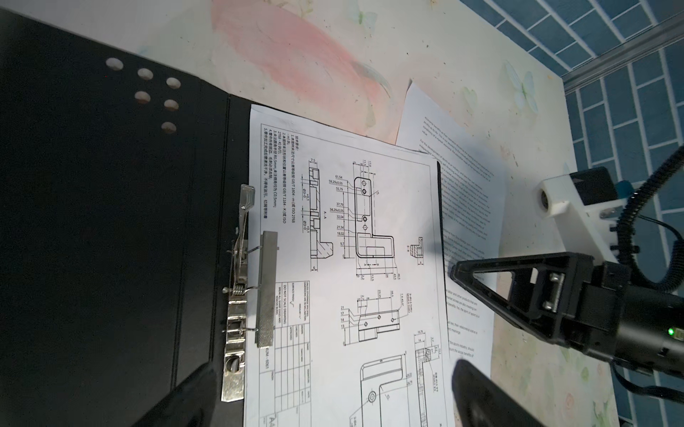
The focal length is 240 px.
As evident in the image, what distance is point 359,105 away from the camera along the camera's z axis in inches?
9.60

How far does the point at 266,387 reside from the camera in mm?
168

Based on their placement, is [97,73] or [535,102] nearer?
[97,73]

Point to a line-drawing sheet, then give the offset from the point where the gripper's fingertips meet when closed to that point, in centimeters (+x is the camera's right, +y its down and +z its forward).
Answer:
(352, 221), offset (1.8, -5.9, 12.6)

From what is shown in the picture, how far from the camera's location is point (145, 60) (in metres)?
0.155

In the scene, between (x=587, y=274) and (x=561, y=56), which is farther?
(x=561, y=56)

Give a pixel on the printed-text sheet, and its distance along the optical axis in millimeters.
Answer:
(470, 206), 323 millimeters

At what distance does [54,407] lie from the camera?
4.61 inches

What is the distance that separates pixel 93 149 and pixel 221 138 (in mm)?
69

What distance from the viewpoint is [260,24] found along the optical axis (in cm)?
20.0

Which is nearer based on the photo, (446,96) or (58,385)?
(58,385)

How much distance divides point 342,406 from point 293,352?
0.209 ft

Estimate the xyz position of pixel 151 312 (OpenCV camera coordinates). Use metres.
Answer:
(-0.107, 0.044, 0.140)

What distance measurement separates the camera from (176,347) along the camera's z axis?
5.70 inches

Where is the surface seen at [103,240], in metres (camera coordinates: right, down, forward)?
(-0.129, 0.004, 0.133)

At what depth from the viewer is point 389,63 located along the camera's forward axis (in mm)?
274

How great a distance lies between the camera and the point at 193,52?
6.76 inches

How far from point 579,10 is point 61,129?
73.8 cm

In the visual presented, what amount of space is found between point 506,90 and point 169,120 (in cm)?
51.7
